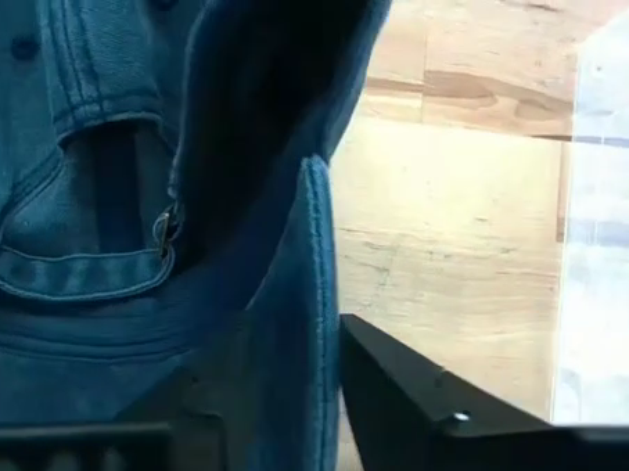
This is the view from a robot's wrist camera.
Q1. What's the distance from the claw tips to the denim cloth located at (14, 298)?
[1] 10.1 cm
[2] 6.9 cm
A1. 1

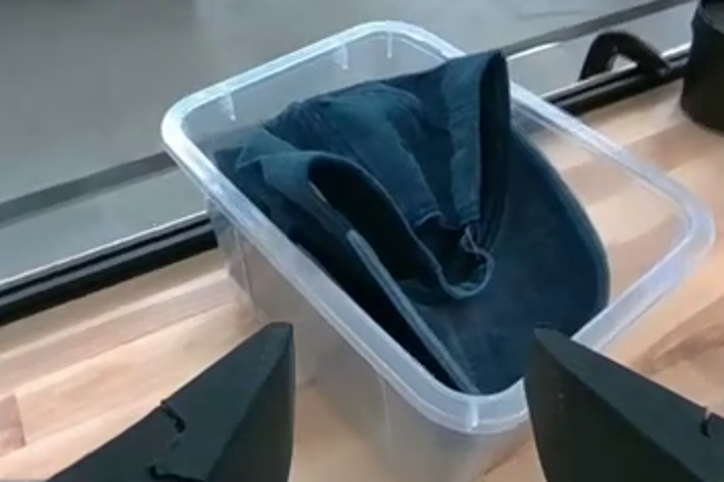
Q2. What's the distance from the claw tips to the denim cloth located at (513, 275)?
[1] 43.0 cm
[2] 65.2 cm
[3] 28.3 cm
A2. 3

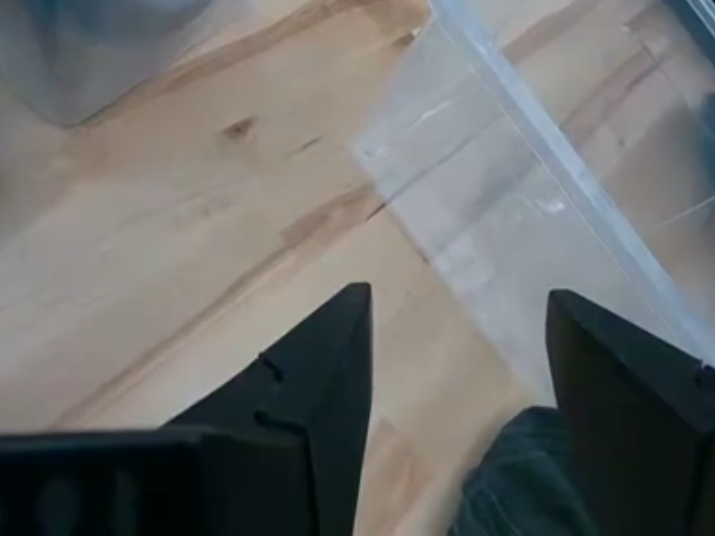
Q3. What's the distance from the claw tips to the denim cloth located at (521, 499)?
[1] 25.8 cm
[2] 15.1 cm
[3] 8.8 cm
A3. 1

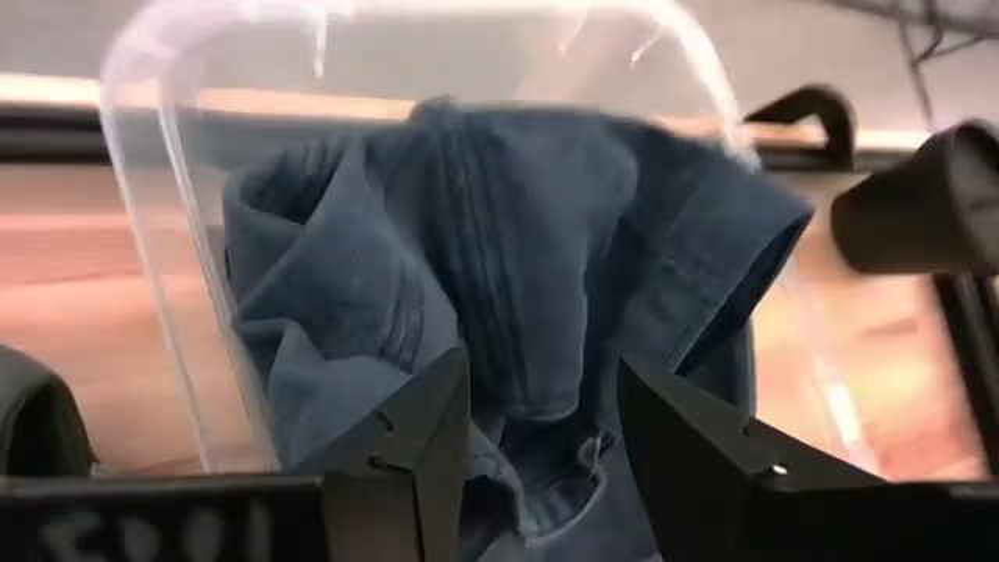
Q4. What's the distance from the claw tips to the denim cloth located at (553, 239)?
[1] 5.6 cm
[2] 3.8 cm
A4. 1

